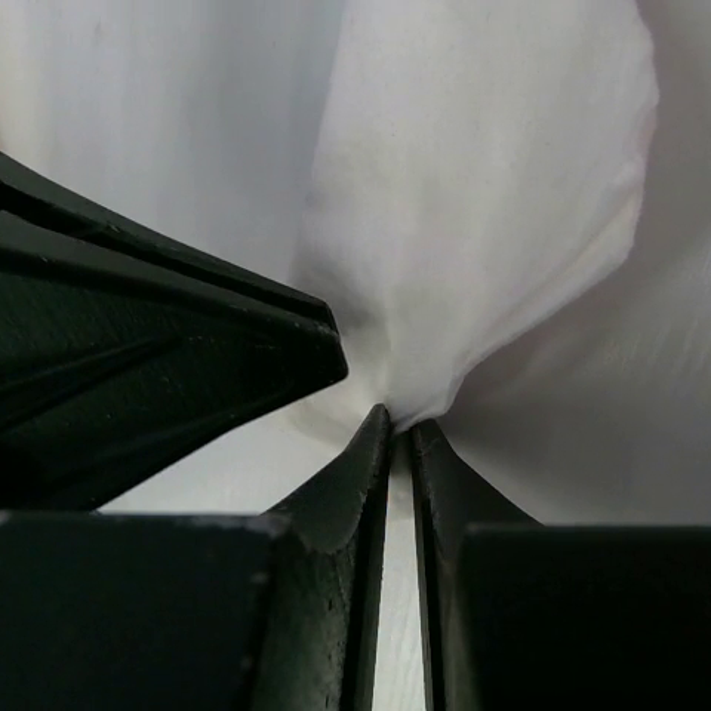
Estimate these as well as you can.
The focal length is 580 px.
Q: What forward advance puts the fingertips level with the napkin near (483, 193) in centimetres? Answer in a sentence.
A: The forward distance from the fingertips along the approach axis to the napkin near (483, 193) is 2.4 centimeters.
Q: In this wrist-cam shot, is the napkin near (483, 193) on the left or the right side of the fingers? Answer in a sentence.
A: The side of the gripper that the napkin near (483, 193) is on is the right.
